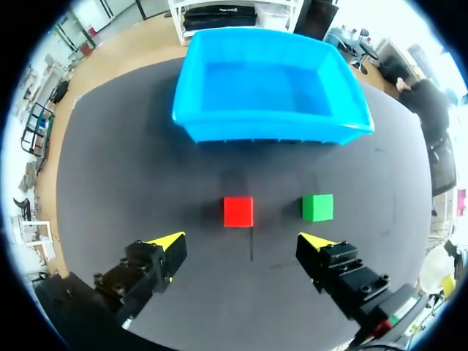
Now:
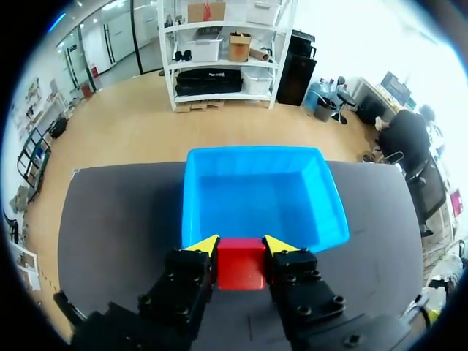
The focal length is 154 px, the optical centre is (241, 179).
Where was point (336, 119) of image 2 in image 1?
[356, 67]
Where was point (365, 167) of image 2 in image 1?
[387, 99]
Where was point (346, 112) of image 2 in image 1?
[367, 64]
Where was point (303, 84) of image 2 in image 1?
[322, 27]
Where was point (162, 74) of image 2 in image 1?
[168, 15]
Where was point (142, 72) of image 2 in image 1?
[145, 18]
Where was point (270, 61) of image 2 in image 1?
[288, 0]
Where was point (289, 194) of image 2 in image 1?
[303, 87]
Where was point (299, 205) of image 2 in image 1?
[315, 99]
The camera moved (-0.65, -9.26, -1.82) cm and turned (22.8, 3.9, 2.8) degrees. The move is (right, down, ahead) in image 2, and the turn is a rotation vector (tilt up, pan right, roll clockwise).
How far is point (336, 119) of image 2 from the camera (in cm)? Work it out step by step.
Same point in image 1: (356, 67)
Lens distortion: too large to triangulate
Depth by eye ≈ 173.2 cm
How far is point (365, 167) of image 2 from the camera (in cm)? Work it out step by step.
Same point in image 1: (387, 99)
Lens distortion: too large to triangulate
Depth by eye ≈ 34.5 cm
